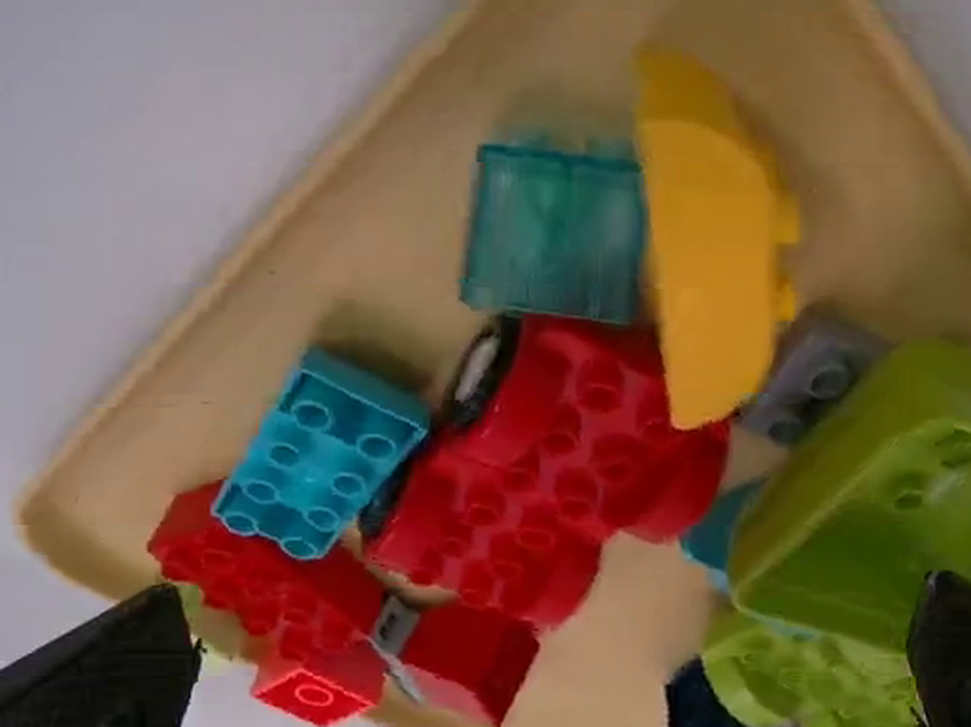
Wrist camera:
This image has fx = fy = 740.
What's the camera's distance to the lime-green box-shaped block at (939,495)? The depth is 16.9 cm.
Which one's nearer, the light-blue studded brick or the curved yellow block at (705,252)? It looks like the curved yellow block is nearer.
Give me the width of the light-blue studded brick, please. My estimate is 3.2 cm.
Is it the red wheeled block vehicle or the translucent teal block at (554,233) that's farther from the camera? The red wheeled block vehicle is more distant.
